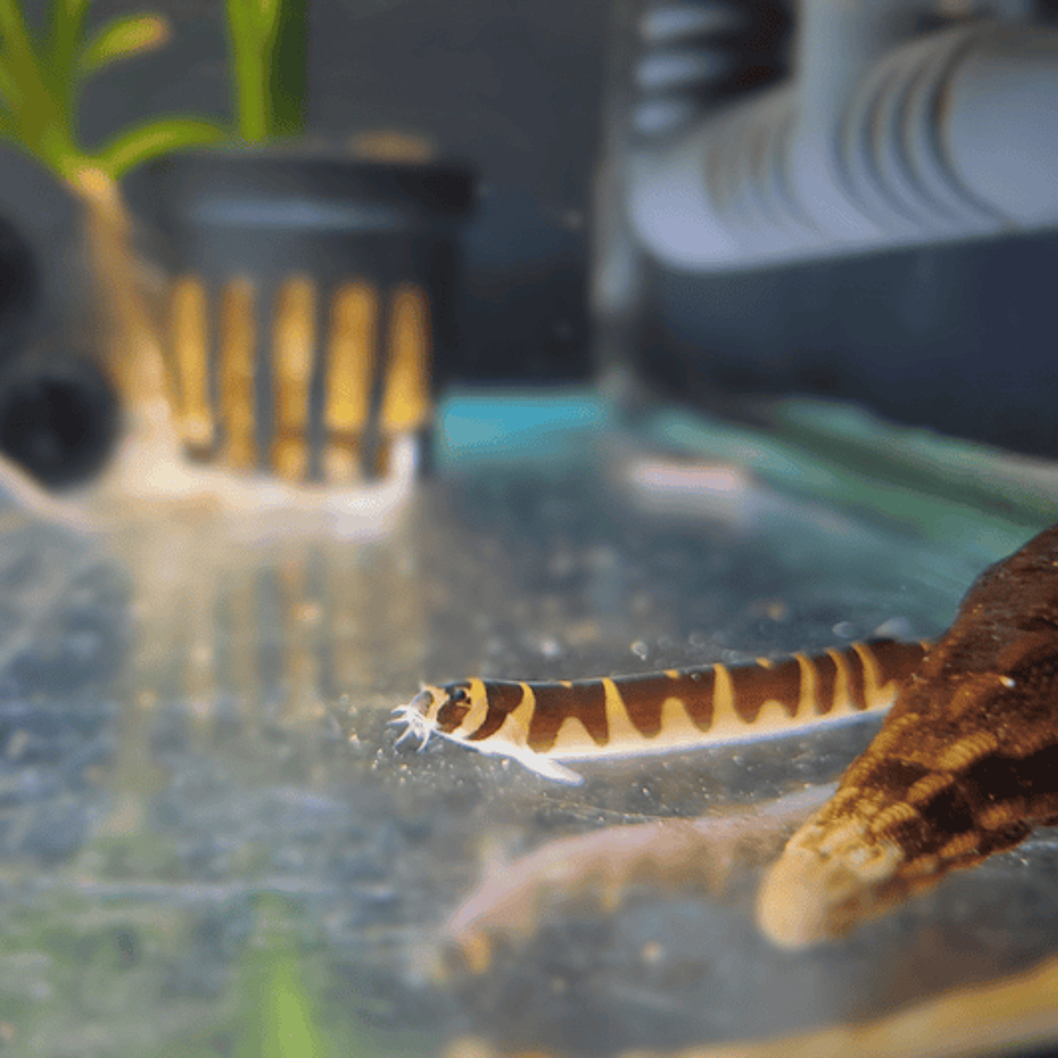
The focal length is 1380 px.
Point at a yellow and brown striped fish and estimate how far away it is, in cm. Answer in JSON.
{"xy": [661, 707], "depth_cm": 11.3}
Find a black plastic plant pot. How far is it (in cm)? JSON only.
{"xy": [310, 306], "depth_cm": 23.2}
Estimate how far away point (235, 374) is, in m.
0.232
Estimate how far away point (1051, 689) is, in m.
0.108
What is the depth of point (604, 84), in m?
0.256
